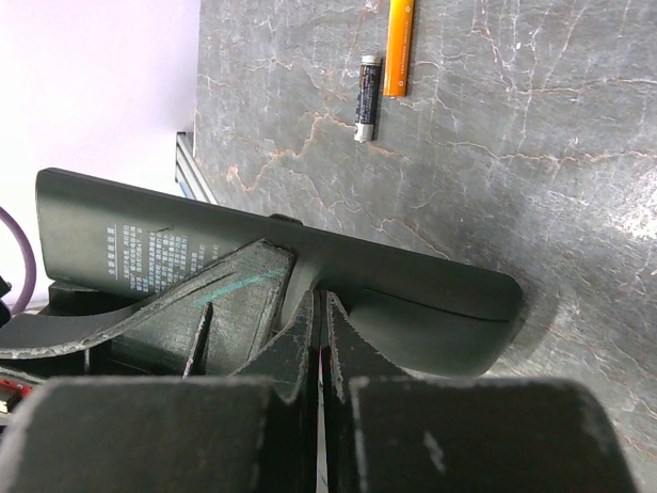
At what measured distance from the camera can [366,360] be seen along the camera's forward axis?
86mm

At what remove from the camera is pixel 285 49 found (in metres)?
0.293

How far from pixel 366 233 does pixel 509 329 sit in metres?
0.108

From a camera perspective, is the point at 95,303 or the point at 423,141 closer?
the point at 95,303

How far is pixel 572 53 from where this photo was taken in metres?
0.133

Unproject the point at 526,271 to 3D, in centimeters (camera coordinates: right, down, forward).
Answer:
(7.4, 0.9, 15.6)

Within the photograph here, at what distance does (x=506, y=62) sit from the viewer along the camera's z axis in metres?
0.153

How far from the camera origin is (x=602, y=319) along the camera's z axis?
0.445 ft

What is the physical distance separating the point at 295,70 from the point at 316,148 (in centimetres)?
5.8

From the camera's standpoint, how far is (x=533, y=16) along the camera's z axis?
0.465ft

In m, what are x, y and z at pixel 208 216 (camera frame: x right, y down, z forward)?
(-0.042, -0.011, 0.146)

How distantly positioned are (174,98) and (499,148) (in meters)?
0.501

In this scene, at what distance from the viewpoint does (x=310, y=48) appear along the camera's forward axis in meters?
0.264

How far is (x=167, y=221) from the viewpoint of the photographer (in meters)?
0.146

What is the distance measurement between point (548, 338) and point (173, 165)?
1.883ft

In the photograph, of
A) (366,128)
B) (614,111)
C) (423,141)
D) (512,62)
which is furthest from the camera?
(366,128)

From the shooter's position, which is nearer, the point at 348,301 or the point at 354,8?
the point at 348,301

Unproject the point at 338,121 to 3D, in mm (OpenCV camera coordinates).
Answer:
(6, -75, 249)

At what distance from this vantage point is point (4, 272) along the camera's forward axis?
1.845 ft

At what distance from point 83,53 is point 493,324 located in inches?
20.77

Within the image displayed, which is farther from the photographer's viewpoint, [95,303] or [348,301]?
[95,303]

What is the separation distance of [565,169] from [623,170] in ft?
0.057

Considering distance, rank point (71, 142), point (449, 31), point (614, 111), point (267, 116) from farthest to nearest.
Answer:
point (71, 142) → point (267, 116) → point (449, 31) → point (614, 111)
